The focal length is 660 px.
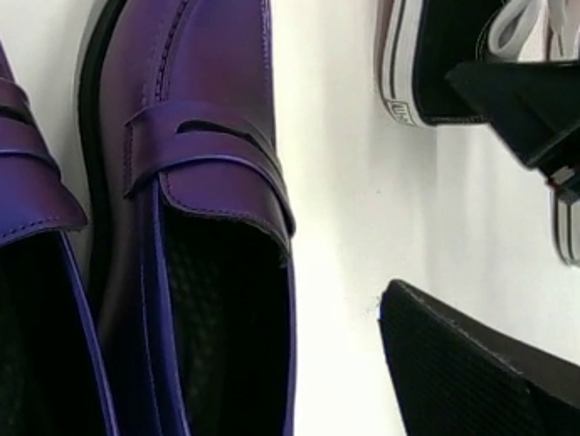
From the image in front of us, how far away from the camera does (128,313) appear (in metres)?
0.238

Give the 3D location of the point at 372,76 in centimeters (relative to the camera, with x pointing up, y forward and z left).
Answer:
(9.6, 46.1, -5.4)

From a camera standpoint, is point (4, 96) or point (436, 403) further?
point (4, 96)

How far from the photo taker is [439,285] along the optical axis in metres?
0.511

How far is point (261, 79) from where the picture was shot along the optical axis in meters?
0.310

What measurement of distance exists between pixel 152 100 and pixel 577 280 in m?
0.543

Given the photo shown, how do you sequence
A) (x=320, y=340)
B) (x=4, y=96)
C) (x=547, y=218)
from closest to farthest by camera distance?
(x=4, y=96)
(x=320, y=340)
(x=547, y=218)

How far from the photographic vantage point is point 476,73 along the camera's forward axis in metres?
0.408

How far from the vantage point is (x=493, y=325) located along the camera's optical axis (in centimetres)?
56.5

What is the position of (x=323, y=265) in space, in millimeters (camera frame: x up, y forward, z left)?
(-29, 420, -20)

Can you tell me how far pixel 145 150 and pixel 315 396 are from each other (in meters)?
0.219

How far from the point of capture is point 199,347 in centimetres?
29.2

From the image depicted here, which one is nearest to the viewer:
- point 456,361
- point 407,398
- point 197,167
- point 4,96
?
point 456,361

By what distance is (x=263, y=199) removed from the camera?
0.253 meters

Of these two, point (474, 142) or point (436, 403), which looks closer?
point (436, 403)

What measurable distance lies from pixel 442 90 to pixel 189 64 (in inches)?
8.85

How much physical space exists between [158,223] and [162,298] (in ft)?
0.094

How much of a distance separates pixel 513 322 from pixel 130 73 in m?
0.430

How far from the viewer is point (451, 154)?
20.80 inches

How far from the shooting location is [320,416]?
41.3 cm

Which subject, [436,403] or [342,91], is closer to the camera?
[436,403]

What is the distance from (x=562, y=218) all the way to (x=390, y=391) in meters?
0.276

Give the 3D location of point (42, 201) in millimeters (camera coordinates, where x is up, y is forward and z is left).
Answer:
(5, 185, 72)
